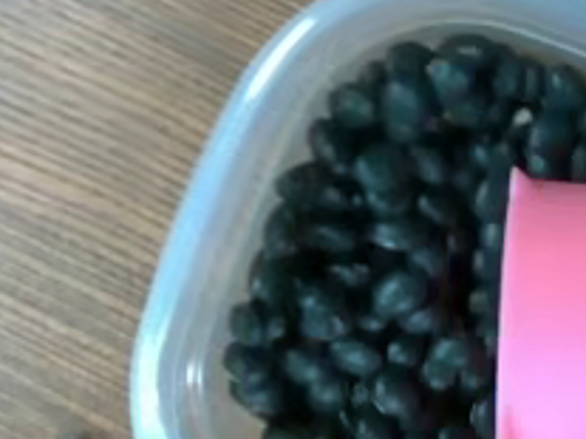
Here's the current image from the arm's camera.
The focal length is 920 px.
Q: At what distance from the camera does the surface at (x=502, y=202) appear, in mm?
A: 168 millimetres from the camera.
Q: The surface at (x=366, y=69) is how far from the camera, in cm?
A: Around 16.0 centimetres.
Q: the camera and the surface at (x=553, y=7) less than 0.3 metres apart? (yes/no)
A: yes
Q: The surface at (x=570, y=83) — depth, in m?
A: Estimated at 0.161 metres.
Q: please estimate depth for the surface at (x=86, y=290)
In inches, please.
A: Somewhere near 9.4 inches.
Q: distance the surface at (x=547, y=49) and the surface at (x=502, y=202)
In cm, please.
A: ~2.9 centimetres
